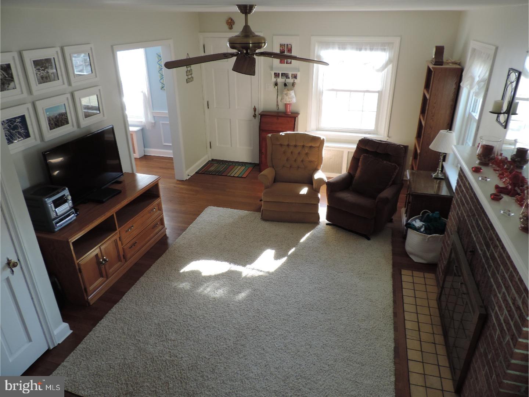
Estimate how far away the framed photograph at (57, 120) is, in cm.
332.9
